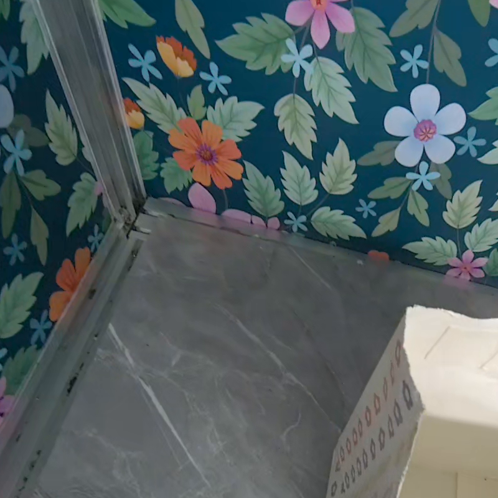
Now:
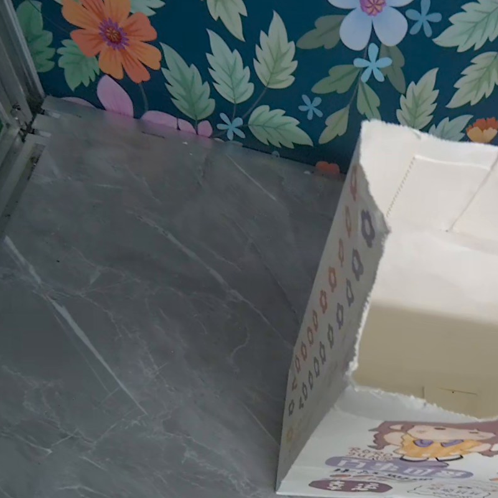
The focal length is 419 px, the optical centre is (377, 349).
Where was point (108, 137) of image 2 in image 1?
[194, 234]
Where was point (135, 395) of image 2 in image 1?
[201, 468]
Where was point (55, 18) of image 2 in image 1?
[162, 143]
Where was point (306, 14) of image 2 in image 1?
[367, 140]
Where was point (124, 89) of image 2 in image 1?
[210, 193]
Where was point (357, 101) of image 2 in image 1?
[407, 204]
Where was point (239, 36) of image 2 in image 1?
[309, 156]
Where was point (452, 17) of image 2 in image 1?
[495, 142]
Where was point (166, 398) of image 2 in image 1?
[227, 473]
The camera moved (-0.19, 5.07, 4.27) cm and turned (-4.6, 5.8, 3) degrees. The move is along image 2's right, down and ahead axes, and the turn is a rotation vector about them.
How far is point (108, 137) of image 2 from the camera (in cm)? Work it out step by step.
Same point in image 1: (194, 234)
Lens distortion: small, but non-square pixels can throw off triangulation
Depth by eye ≈ 45.7 cm
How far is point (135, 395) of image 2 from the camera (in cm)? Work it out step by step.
Same point in image 1: (201, 468)
Lens distortion: small, but non-square pixels can throw off triangulation
Depth by eye ≈ 35.8 cm
